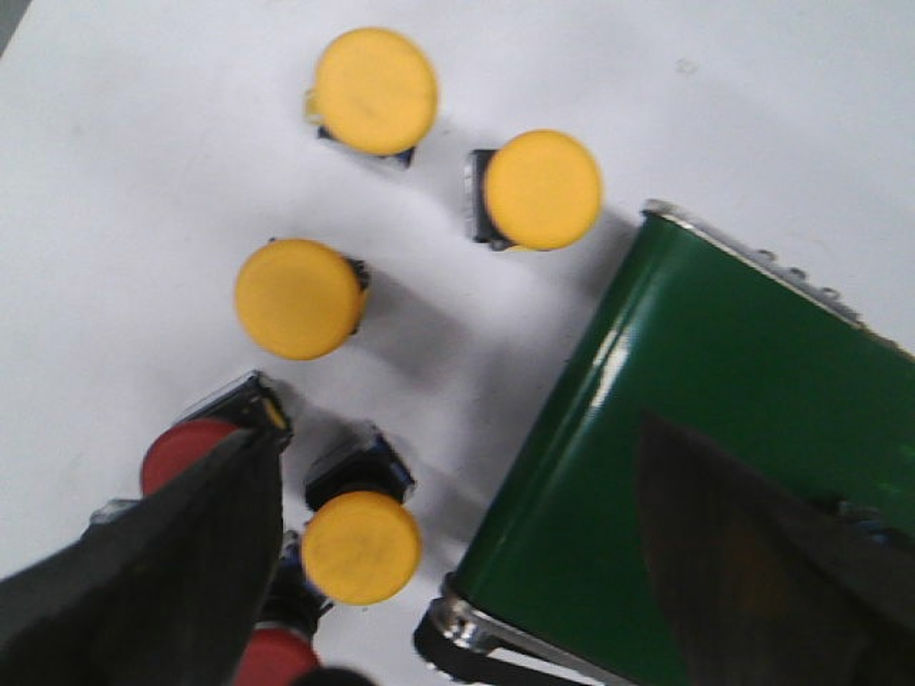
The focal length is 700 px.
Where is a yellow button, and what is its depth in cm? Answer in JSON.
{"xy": [541, 182], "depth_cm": 22.2}
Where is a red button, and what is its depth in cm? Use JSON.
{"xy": [192, 439], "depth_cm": 21.6}
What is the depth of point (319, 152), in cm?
28.4
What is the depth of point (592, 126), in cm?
29.7
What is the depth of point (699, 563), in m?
0.096
